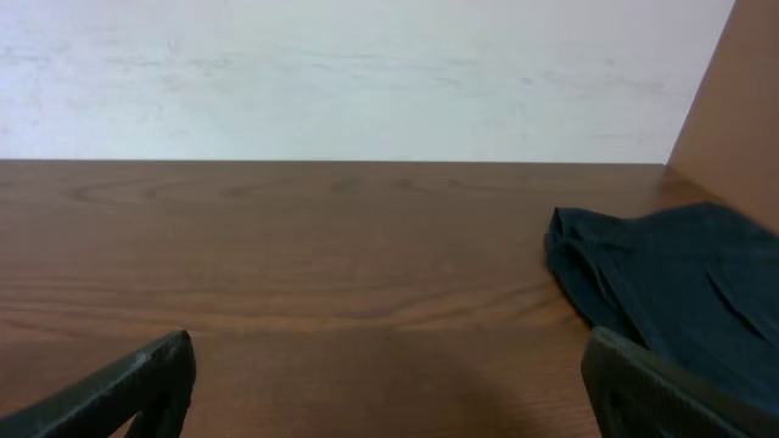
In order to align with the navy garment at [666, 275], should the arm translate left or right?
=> right
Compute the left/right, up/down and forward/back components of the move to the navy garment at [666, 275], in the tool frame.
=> 251 mm right, 123 mm down, 230 mm forward
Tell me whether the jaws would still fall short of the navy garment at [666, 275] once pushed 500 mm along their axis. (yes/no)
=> no
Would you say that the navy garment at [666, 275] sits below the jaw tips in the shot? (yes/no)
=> no
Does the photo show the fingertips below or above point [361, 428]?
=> above
